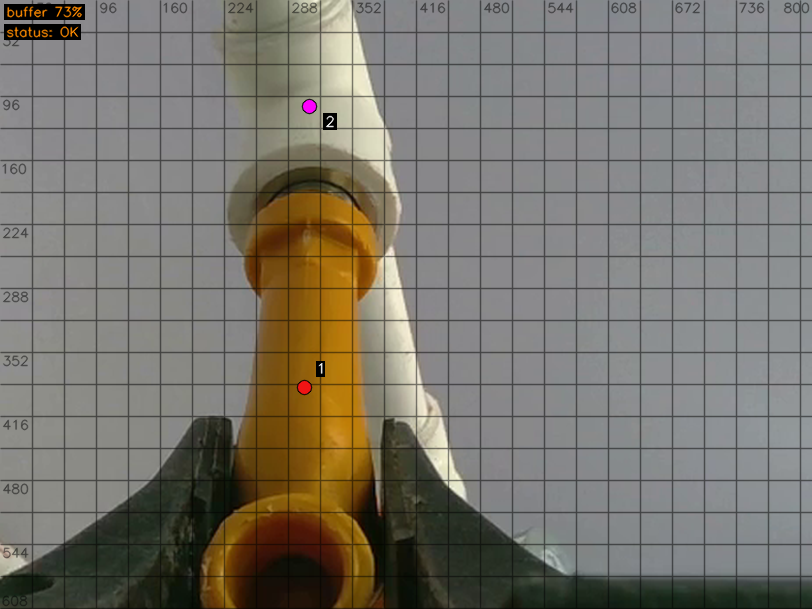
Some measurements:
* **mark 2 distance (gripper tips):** 2.8 inches.
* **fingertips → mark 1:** 1.2 inches.
